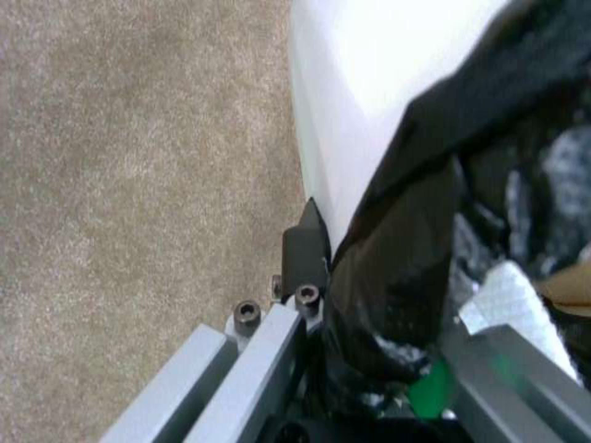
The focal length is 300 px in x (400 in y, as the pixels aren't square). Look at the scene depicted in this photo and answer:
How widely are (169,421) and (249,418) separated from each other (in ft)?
0.053

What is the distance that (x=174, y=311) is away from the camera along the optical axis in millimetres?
332

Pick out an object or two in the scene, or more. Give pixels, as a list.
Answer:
- black bag (406, 270)

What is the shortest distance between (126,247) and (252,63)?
0.784 ft

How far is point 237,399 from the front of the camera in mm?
64

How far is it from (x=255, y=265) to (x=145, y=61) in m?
0.219

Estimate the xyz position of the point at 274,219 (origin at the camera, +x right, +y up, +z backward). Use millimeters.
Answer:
(-27, 0, -422)

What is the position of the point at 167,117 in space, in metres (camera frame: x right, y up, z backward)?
(-0.142, 0.085, -0.336)

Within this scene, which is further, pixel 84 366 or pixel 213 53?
pixel 213 53

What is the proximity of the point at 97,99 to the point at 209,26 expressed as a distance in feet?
0.491

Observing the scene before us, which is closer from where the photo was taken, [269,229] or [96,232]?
[96,232]

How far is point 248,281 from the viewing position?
1.287 ft

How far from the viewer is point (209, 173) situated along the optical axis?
0.365 meters

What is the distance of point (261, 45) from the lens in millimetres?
422

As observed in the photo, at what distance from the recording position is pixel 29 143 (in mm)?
261

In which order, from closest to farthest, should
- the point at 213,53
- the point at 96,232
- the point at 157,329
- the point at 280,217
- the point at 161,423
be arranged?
the point at 161,423 → the point at 96,232 → the point at 157,329 → the point at 213,53 → the point at 280,217

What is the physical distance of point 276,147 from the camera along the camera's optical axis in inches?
16.93

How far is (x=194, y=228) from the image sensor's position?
350mm
